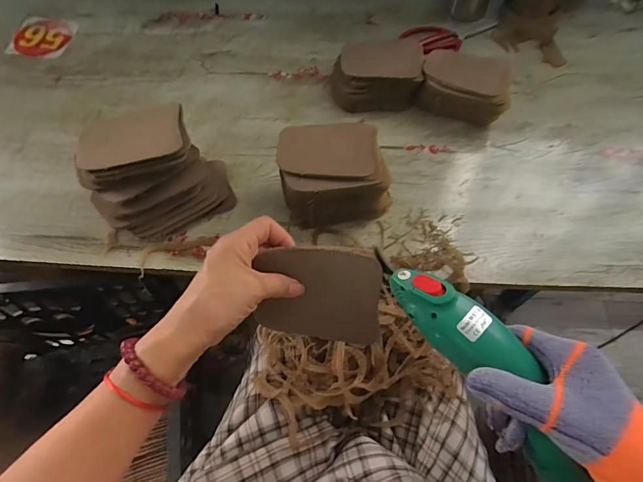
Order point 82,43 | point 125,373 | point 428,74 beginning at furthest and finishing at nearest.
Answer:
point 82,43
point 428,74
point 125,373

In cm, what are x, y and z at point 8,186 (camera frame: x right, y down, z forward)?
(-44.0, -7.7, 55.8)

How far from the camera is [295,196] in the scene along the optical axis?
1.553ft

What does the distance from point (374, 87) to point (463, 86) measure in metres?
0.130

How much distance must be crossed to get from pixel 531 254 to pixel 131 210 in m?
0.500

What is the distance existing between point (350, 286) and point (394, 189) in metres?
0.256

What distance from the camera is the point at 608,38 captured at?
75.0cm

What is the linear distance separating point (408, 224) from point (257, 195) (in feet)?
0.694

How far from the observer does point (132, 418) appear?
0.274m

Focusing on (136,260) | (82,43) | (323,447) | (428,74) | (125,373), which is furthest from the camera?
(82,43)

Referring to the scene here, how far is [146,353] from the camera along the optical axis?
27.7cm

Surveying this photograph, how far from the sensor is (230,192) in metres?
0.535

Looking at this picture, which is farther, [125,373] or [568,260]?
[568,260]

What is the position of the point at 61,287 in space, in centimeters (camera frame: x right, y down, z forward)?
(-39.2, 7.1, 59.9)

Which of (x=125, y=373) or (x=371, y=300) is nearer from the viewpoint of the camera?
(x=125, y=373)

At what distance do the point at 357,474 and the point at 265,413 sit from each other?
0.107 metres

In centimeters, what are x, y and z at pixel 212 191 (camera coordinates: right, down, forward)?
(-14.4, -6.5, 52.0)

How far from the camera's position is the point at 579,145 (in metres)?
0.612

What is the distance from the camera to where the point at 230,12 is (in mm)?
781

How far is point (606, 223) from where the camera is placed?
1.748ft

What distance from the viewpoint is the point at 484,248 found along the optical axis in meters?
0.515

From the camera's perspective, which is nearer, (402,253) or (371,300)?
(371,300)

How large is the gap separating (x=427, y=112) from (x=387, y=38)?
0.200 meters
